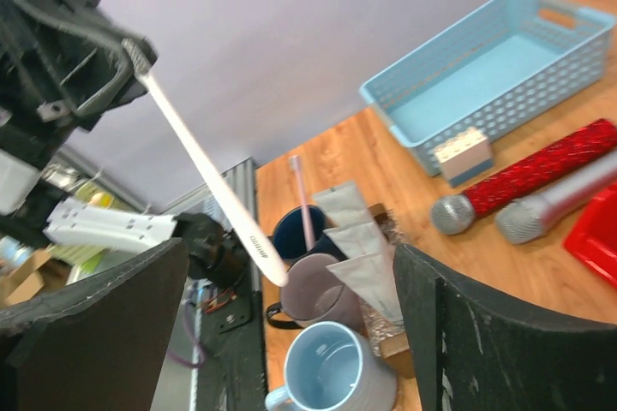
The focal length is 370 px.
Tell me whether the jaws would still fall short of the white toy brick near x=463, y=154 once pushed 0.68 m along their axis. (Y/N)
N

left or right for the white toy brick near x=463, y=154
right

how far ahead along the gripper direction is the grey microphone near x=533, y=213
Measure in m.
around 0.167 m

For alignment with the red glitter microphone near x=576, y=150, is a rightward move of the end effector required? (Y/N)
Y

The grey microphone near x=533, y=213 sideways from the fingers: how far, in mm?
right: 257 mm

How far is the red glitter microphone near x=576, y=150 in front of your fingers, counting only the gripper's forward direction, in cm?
around 24.1 cm

